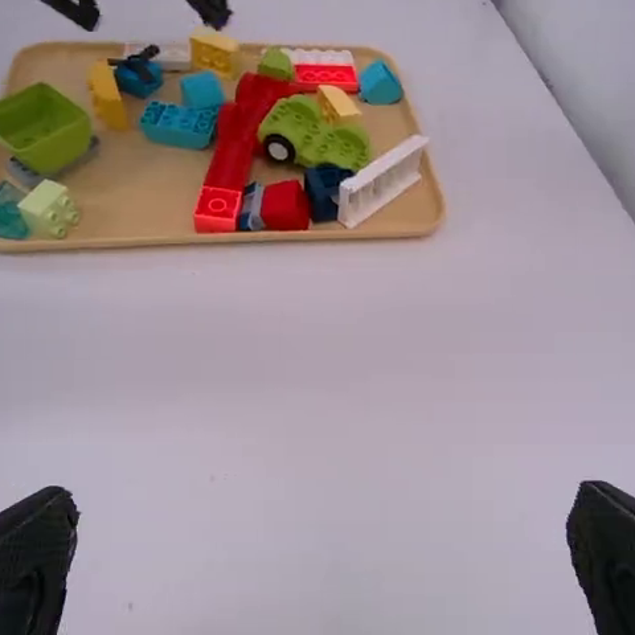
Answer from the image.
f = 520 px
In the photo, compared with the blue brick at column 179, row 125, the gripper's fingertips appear lower.
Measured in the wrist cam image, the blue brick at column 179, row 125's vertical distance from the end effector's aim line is 0.032 m up.
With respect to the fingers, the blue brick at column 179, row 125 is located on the left.
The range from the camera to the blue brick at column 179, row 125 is 0.447 m.
